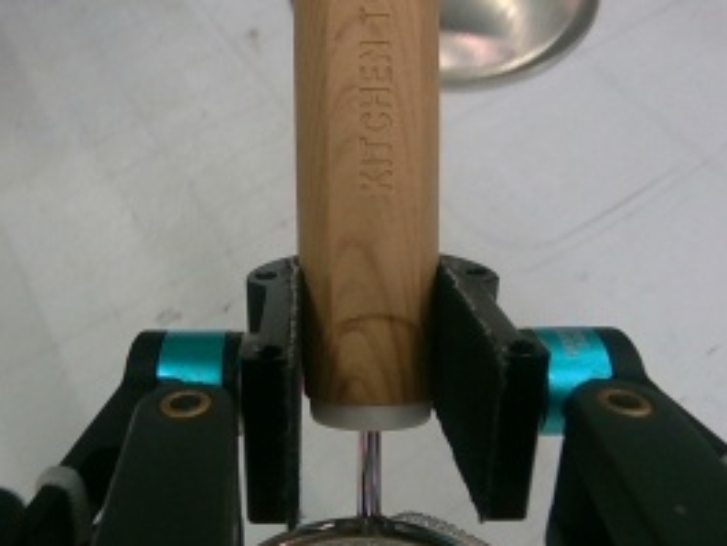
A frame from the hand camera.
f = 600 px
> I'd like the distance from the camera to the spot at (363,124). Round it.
I'd say 8 centimetres.
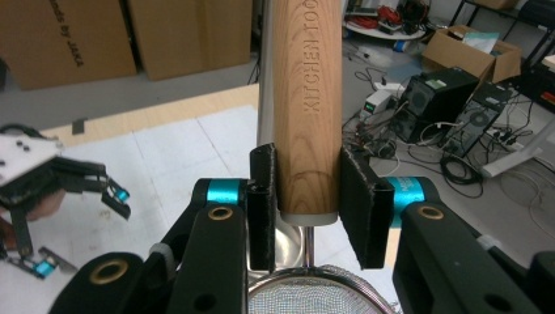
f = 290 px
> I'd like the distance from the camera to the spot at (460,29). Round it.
I'd say 239 centimetres.
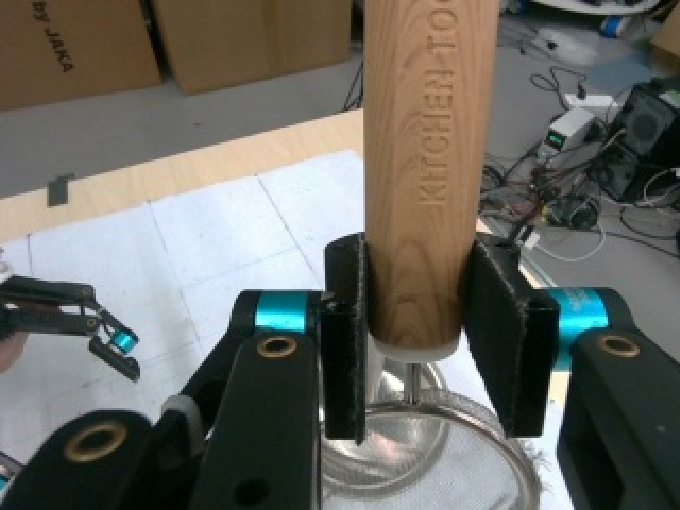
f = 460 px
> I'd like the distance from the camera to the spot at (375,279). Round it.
I'd say 10 centimetres.
